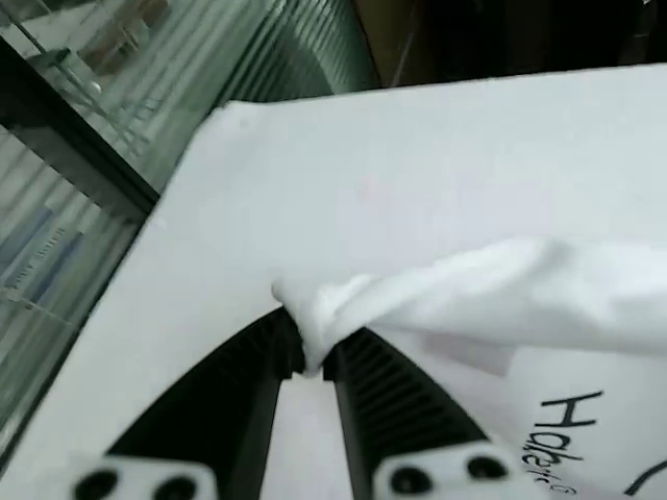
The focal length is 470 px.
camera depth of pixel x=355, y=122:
59.2 centimetres
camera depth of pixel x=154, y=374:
47.6 centimetres
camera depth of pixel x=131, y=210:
63.2 centimetres
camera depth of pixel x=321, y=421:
38.7 centimetres
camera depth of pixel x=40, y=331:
57.0 centimetres
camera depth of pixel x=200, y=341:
48.0 centimetres
